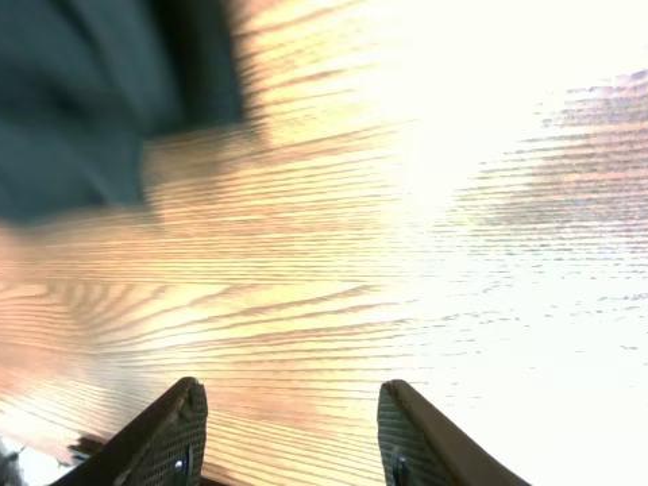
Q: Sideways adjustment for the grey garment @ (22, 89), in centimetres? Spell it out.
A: Left by twenty-one centimetres.
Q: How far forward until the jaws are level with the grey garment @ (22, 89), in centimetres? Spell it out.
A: Twenty-nine centimetres.
